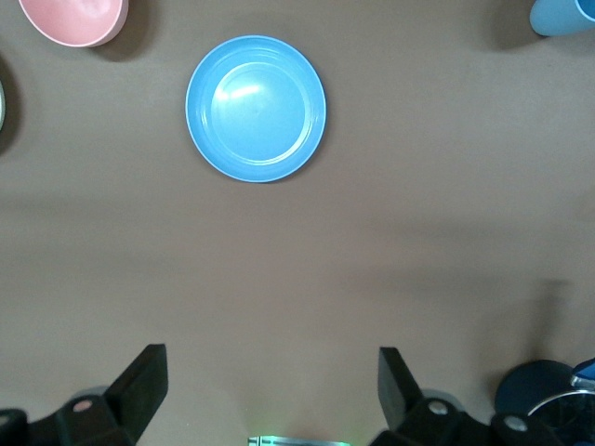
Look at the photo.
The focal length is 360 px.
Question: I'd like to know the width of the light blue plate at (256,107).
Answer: 7.9 in

